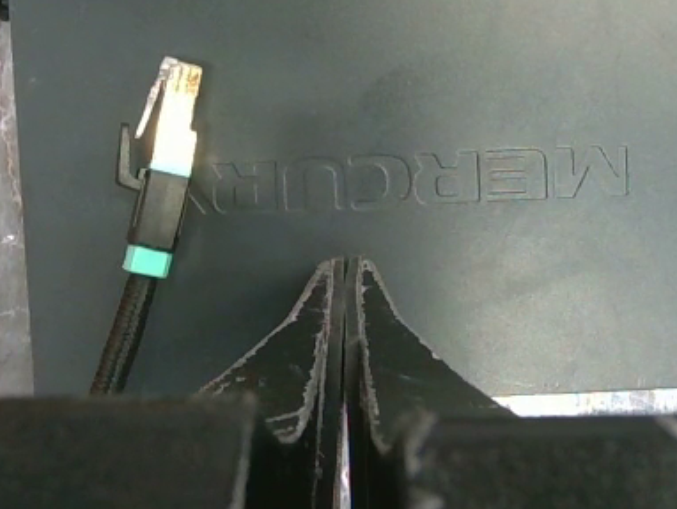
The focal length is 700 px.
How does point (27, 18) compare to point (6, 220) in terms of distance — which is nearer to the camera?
point (27, 18)

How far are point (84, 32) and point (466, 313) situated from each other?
0.343 ft

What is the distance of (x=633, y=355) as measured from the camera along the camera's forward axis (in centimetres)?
15.5

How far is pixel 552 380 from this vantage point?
0.16 m

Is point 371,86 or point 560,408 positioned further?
point 560,408

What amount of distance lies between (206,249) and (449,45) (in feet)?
0.23

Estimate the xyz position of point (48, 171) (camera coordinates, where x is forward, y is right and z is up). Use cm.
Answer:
(15.4, -6.4, 1.9)

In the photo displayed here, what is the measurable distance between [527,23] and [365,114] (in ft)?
0.13

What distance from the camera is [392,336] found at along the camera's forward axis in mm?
104

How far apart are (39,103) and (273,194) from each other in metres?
0.06

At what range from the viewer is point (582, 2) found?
0.477 ft

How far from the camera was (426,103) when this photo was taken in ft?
0.49

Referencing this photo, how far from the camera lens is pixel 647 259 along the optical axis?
0.15m

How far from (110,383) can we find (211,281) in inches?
1.17

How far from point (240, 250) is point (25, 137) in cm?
5.4

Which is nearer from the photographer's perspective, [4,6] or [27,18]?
[27,18]

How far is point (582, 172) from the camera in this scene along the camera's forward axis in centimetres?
15.0

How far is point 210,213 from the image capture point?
154 millimetres

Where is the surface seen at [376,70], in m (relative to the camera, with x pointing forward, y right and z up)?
(0.149, 0.008, 0.040)

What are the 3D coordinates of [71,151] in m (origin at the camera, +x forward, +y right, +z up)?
(0.153, -0.059, 0.023)

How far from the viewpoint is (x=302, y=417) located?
7.4 centimetres
